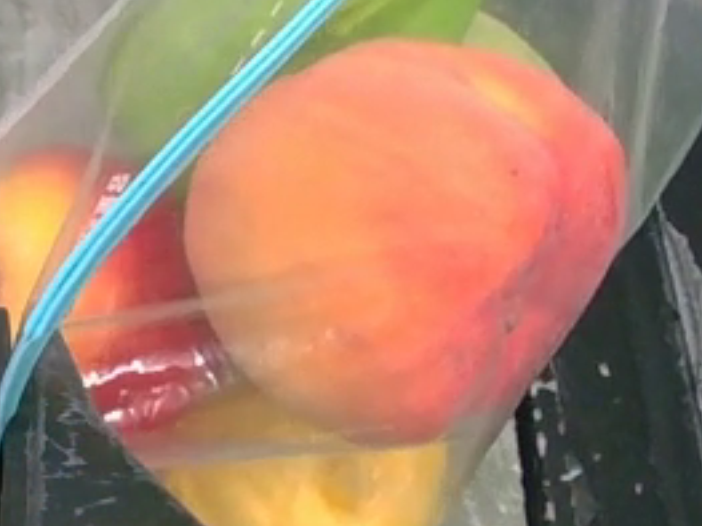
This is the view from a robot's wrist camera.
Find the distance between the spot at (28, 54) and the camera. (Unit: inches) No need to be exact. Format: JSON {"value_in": 16}
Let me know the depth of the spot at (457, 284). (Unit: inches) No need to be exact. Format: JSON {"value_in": 8}
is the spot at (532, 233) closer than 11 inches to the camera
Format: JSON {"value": true}
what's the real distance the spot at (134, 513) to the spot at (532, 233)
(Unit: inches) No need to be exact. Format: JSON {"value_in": 5}
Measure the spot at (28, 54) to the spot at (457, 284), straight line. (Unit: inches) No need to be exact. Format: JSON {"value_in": 10}
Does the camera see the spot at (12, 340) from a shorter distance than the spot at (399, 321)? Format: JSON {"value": true}
